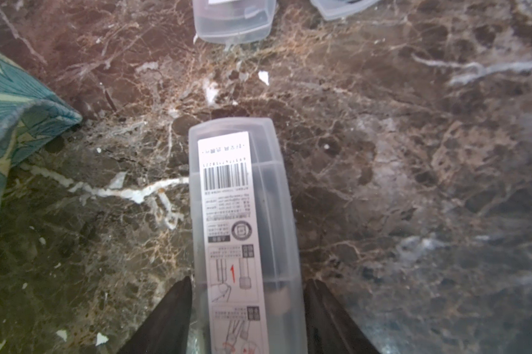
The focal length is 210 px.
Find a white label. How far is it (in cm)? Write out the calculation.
Location: (235, 289)
Edge pixels: (205, 246), (258, 242)
Apparent size = √((258 - 205)² + (246 - 242)²) = 53 px
Actual size ≈ 2.3 cm
Depth = focal length · actual size / apparent size = 210 · 2.3 / 53 = 9.1 cm
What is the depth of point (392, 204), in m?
0.094
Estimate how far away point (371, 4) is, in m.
0.096
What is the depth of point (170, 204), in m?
0.119
